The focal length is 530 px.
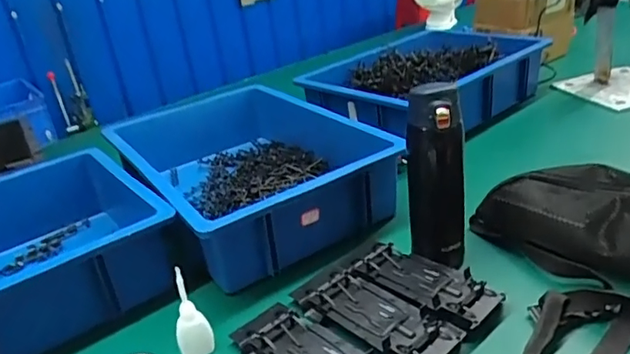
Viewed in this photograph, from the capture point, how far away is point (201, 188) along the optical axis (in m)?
0.866

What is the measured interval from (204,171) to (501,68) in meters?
0.570

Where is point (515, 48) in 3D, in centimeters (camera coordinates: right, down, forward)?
(41.8, -26.9, 111.4)

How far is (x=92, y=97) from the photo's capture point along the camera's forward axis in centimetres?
236.0

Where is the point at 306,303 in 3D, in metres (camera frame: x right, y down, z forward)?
(-0.010, 0.143, 0.604)

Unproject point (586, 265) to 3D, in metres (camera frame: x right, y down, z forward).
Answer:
(0.298, 0.097, 0.586)

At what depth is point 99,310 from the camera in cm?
60.0

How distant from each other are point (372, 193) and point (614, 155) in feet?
1.972

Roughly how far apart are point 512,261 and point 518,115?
18.76 inches

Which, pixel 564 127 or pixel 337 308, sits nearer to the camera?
pixel 337 308

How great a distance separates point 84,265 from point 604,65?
3.612ft

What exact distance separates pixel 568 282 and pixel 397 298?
0.618ft

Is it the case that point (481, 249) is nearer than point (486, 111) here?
Yes

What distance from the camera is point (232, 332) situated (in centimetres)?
57.7

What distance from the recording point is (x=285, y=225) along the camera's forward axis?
2.093 feet

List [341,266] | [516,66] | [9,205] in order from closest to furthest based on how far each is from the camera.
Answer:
1. [341,266]
2. [9,205]
3. [516,66]

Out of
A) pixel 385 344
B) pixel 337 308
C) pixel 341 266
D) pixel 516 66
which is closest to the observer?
pixel 385 344

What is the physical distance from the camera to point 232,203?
2.555ft

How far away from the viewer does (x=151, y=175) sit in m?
0.709

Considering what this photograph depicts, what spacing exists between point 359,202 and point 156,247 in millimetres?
265

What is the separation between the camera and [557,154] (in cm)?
106.1

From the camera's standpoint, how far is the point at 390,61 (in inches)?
42.61

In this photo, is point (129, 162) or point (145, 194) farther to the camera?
point (129, 162)
